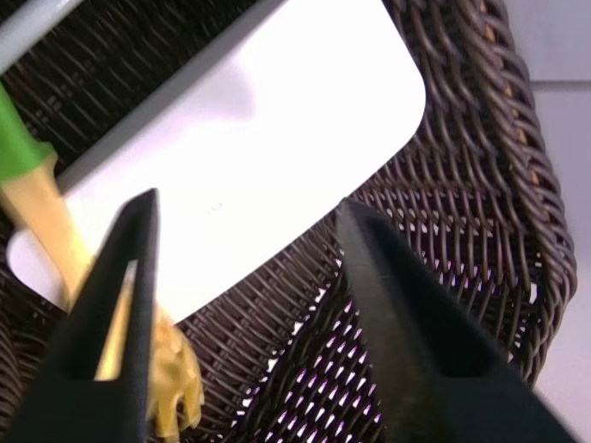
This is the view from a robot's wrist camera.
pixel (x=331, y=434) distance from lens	25 centimetres
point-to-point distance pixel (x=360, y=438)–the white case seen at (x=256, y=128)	16 centimetres
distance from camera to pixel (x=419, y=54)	18 centimetres
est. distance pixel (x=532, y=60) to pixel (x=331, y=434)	17 centimetres
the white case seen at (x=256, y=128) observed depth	15 centimetres
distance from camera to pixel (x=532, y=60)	19 centimetres
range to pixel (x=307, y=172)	17 centimetres
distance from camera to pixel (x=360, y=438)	25 centimetres
